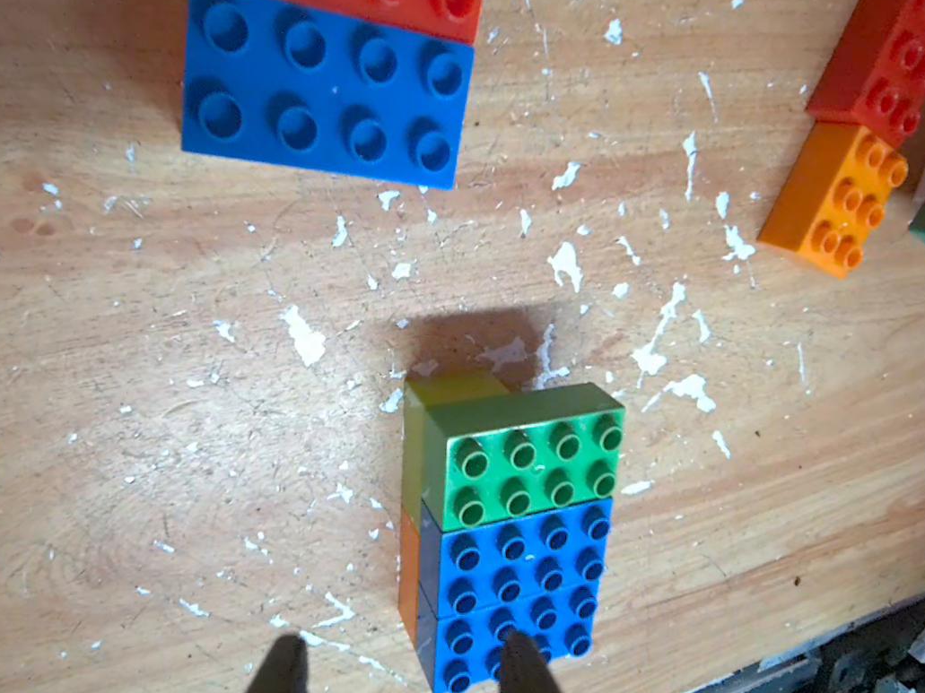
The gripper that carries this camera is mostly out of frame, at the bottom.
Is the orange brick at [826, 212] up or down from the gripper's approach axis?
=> up
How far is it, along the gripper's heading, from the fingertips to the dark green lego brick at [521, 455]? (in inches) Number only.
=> 3.4
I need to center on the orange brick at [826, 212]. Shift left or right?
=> right
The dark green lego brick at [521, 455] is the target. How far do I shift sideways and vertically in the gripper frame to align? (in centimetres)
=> 3.7 right, 2.9 down
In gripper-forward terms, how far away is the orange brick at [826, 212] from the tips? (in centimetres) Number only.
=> 15.9
